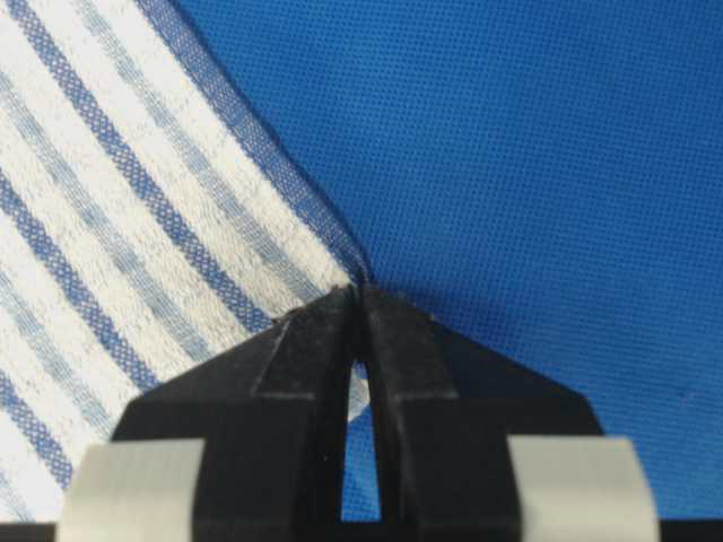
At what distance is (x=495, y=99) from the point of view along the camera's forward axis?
0.472 feet

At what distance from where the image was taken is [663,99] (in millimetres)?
142

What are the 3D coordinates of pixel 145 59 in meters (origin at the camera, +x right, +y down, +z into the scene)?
(-0.042, -0.044, 0.147)

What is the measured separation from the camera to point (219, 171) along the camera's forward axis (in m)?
0.15

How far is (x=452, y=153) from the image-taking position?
5.71 inches

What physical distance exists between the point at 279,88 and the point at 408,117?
2.7cm

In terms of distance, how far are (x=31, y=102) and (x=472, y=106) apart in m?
0.09

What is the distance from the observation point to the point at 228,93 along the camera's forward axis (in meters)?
0.15

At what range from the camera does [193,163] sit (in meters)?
0.15

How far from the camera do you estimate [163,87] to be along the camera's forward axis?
0.15 meters

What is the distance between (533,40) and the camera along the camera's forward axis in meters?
0.14

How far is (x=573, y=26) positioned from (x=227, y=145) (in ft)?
0.23

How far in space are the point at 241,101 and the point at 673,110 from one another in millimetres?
85

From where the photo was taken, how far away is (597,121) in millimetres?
143

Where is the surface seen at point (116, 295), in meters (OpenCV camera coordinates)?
(-0.048, 0.004, 0.146)

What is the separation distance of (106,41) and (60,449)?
0.08m

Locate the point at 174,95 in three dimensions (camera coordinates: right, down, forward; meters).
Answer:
(-0.036, -0.036, 0.147)

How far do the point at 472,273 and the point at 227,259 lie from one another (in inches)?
1.93
